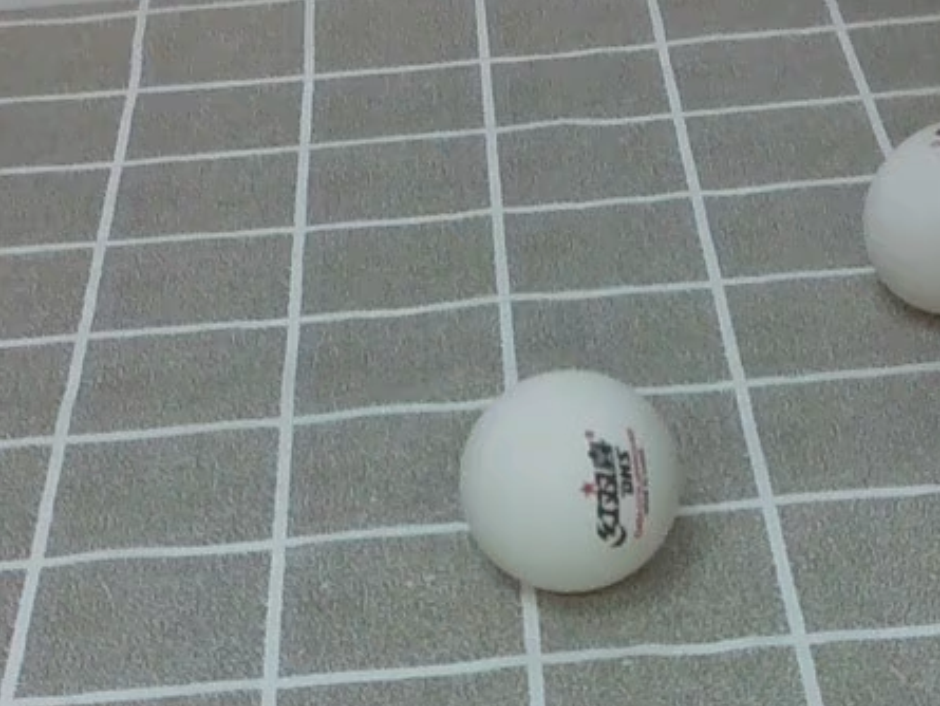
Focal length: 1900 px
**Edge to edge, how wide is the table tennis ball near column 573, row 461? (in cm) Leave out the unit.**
4

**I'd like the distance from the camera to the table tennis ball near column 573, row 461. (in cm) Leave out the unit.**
34

